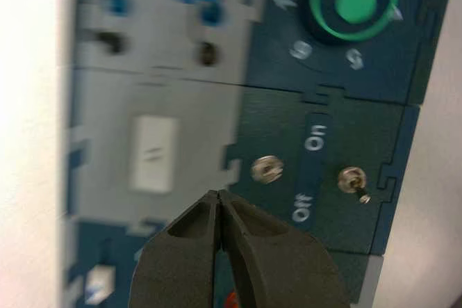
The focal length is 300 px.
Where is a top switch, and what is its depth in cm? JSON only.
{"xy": [267, 169], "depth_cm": 19.4}
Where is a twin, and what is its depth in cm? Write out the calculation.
Position in the image: (353, 181)
Endpoints: (339, 188), (365, 183)
Size in the image = sqrt((365 - 339)^2 + (188 - 183)^2) = 26 px
Real size ≈ 1.6 cm
Distance = focal length * real size / size in the image = 300 * 1.6 / 26 = 18.5 cm
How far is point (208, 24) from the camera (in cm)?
18.0
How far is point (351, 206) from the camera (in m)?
0.20
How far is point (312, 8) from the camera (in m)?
0.16
